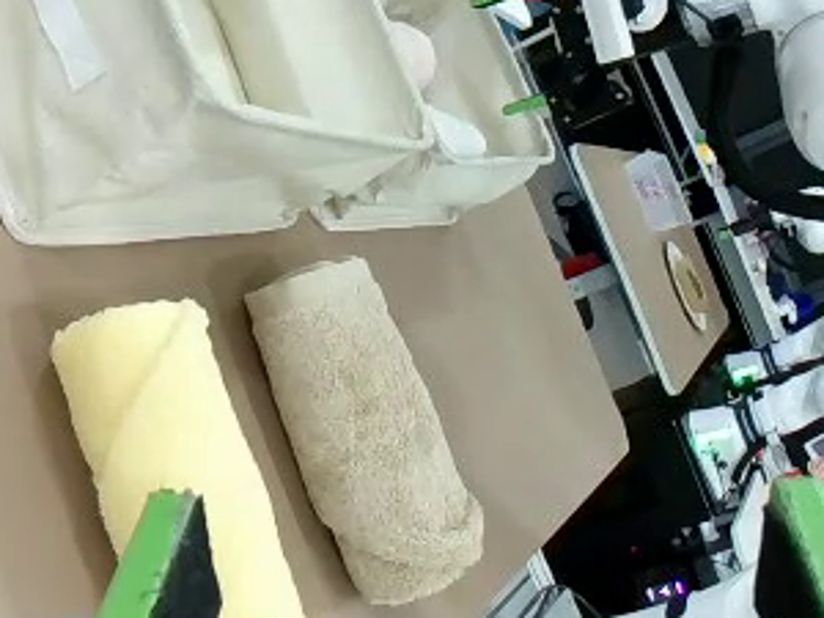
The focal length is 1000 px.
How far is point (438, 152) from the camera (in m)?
0.708
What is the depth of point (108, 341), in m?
0.422
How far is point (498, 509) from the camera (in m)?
0.821
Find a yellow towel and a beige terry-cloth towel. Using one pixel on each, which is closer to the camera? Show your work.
Yellow towel: pixel (152, 407), depth ≈ 41.8 cm
Beige terry-cloth towel: pixel (388, 493), depth ≈ 56.0 cm
Comparison: 41.8 < 56.0
Closer to the camera: yellow towel
